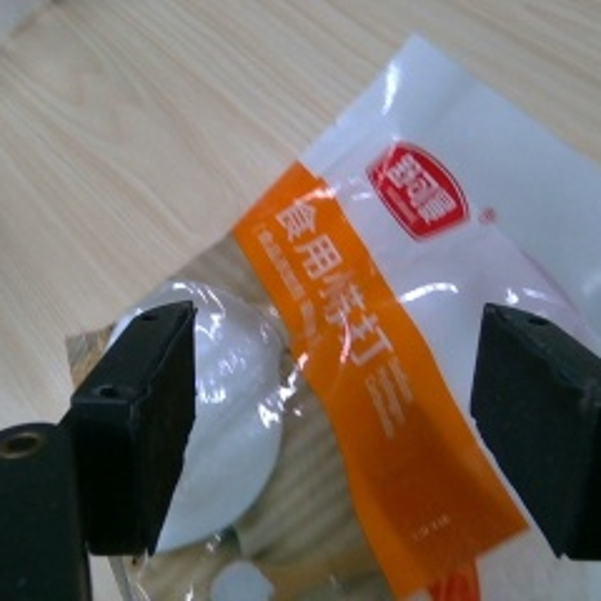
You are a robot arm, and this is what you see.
Question: Judging by the image, how wide do you think the red label seen at column 416, row 189 is in centimeters? Use a full sentence.
Answer: The breadth of the red label seen at column 416, row 189 is about 2.0 cm.

Question: What's the depth to the packet seen at column 439, row 214 in centimeters? Use a full sentence.
Answer: The estimated depth of the packet seen at column 439, row 214 from the camera is 16.5 cm.

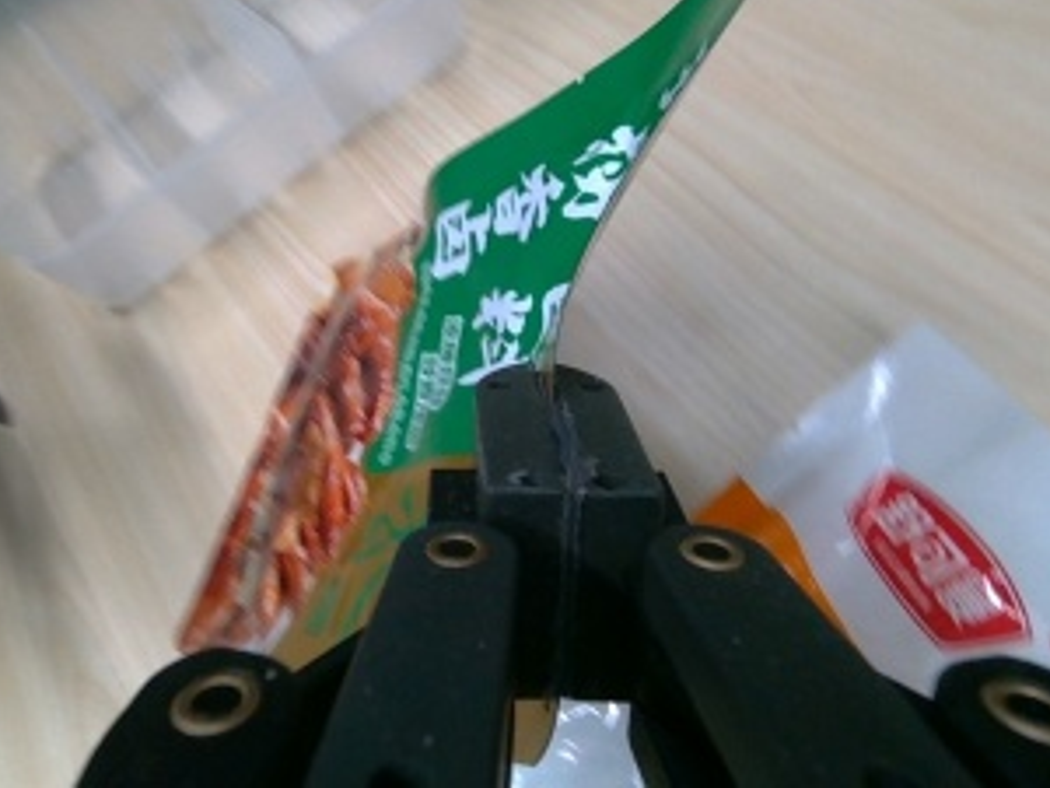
Question: What's the depth to the red label seen at column 939, row 569 in centimeters? Use a full sentence.
Answer: The estimated depth of the red label seen at column 939, row 569 from the camera is 16.6 cm.

